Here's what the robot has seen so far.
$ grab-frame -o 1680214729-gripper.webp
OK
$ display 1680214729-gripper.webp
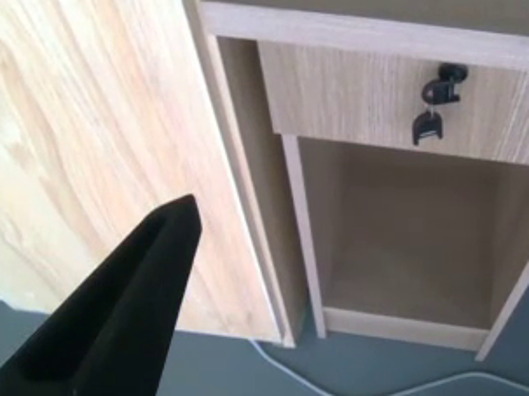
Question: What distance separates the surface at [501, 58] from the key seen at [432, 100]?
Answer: roughly 5.7cm

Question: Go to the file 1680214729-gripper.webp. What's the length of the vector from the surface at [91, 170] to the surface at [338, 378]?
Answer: Just about 53.5cm.

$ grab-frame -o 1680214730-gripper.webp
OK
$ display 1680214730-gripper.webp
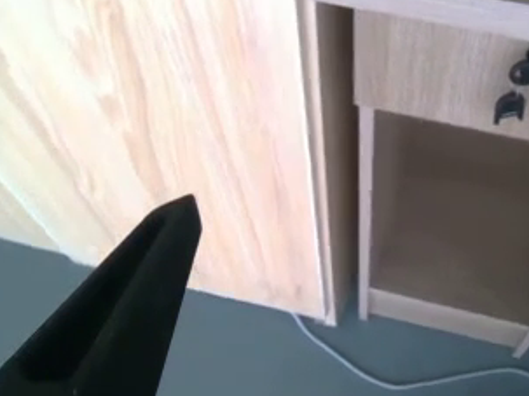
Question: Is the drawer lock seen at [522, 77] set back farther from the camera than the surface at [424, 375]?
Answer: no

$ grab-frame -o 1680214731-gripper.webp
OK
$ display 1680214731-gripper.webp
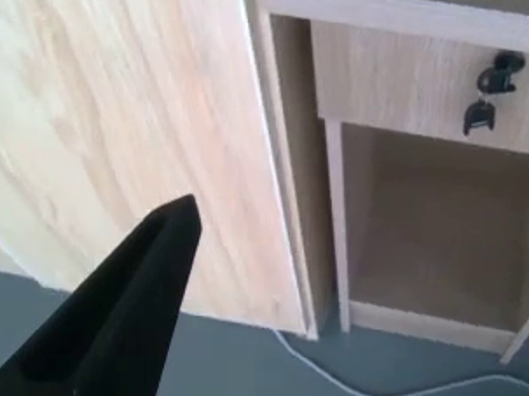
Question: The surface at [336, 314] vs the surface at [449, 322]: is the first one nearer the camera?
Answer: no

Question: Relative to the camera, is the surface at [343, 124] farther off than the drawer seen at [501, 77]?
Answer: yes

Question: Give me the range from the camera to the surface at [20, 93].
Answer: Looks like 56.0cm.

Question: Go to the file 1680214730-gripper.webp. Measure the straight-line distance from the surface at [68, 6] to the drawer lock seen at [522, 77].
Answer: The distance is about 36.8cm.

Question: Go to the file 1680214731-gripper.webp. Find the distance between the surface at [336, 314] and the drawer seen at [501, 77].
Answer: Around 64.0cm, point to point.

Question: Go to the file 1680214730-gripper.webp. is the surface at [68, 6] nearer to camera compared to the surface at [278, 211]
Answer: yes

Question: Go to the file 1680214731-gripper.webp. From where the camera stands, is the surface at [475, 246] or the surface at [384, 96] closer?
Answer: Going with the surface at [384, 96].

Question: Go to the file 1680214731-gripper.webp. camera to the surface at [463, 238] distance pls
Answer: It's 87.2cm away.

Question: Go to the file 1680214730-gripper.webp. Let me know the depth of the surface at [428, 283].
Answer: I'd say 85.4cm.

